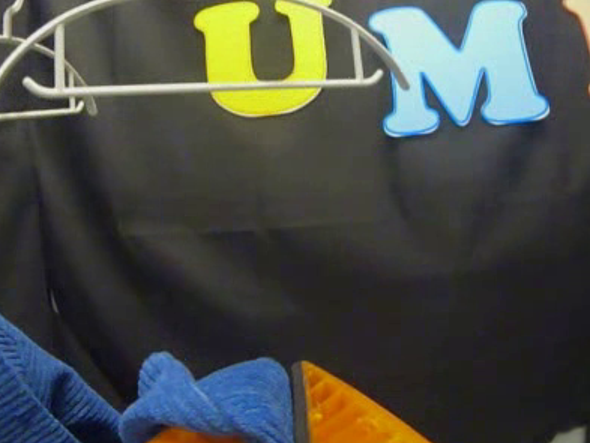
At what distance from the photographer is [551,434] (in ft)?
3.376

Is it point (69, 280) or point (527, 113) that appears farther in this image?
point (69, 280)

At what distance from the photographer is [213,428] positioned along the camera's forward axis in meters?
0.108

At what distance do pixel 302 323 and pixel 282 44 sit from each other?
676mm

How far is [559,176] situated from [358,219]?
0.442m

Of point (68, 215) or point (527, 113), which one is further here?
point (68, 215)

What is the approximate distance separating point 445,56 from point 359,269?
20.84 inches

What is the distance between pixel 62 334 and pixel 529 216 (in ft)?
3.717

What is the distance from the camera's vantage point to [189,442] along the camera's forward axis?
0.107m

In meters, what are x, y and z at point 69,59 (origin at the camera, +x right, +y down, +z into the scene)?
(-0.560, -0.434, 1.025)

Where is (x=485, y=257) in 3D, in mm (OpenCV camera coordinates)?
(391, 96, 938)

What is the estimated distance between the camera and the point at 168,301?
40.69 inches

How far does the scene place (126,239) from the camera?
1.034 metres

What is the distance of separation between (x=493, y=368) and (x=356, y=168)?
60.0cm

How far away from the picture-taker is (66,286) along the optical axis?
1072mm

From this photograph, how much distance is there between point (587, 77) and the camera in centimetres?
85.9

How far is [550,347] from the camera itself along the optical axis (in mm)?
961

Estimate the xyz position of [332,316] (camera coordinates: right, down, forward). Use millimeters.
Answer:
(78, 228, 994)

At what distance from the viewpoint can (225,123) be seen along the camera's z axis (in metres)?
0.982

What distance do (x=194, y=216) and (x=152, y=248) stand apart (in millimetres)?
130
